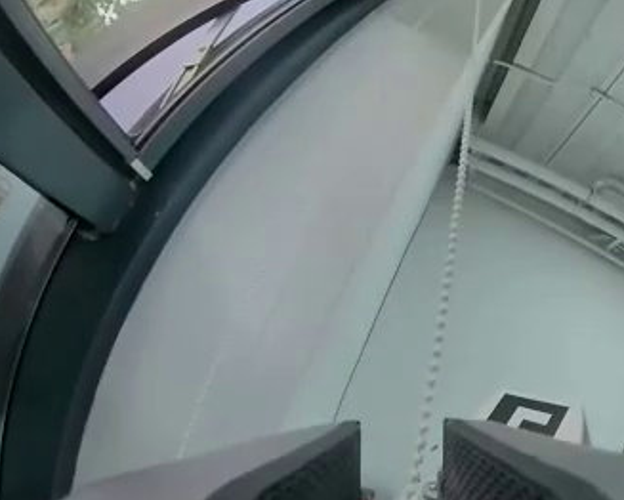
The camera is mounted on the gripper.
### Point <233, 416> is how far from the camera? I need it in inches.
10.8 inches

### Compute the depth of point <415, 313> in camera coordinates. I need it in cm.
174.5 centimetres

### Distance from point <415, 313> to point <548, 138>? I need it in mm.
1619 millimetres

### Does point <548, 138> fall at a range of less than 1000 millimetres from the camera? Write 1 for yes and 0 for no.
0

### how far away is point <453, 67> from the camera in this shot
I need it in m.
0.411 metres

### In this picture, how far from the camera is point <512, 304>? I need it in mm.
1645 millimetres

